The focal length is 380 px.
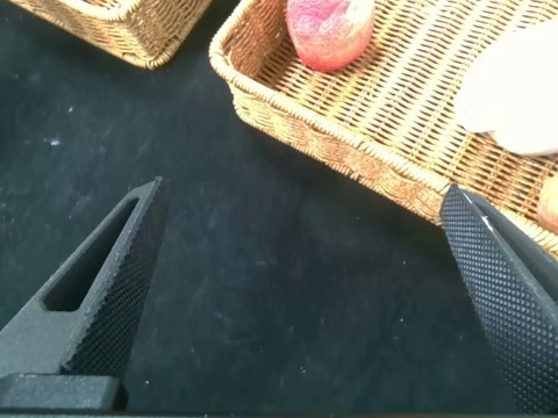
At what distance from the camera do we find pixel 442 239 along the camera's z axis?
273 mm

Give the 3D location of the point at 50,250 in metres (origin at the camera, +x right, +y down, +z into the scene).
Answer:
(-0.197, 0.036, 0.322)

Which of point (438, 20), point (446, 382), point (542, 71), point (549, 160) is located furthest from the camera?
point (438, 20)

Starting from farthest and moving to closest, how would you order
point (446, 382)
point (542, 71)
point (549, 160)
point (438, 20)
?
point (438, 20) → point (549, 160) → point (446, 382) → point (542, 71)

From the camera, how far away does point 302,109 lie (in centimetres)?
24.3

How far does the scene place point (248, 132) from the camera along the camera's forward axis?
0.324 metres

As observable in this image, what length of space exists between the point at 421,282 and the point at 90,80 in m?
0.351

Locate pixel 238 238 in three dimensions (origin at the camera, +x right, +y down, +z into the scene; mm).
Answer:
(-32, 24, 299)

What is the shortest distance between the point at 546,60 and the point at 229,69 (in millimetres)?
196

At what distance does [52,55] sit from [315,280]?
13.76 inches

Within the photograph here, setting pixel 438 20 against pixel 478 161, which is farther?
pixel 438 20

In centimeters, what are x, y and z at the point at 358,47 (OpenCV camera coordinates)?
(6.0, -12.3, 28.7)

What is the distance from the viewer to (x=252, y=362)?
270 millimetres

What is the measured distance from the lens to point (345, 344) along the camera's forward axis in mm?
264

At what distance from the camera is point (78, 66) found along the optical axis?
0.374 m

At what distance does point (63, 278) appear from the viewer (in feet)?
0.277

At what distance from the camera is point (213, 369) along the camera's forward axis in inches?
10.77

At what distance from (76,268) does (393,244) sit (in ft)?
0.761

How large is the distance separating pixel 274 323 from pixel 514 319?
0.207 m

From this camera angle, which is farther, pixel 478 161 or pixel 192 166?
pixel 192 166

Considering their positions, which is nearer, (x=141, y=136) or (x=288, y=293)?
(x=288, y=293)

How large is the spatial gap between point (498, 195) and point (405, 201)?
0.066 meters

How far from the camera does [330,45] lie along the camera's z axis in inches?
10.91
